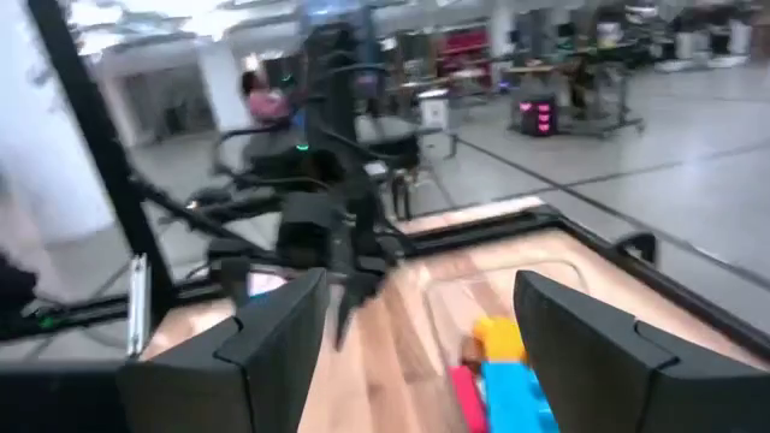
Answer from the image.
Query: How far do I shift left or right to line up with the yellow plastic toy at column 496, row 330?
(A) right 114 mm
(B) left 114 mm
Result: A
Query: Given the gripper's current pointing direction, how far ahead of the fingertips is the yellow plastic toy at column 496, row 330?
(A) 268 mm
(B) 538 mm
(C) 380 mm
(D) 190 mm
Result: A
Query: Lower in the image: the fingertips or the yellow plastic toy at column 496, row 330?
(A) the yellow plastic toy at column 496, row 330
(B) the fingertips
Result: A
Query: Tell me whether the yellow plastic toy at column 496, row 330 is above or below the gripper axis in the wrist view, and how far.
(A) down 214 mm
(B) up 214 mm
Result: A
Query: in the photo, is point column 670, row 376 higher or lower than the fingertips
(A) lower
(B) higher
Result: A
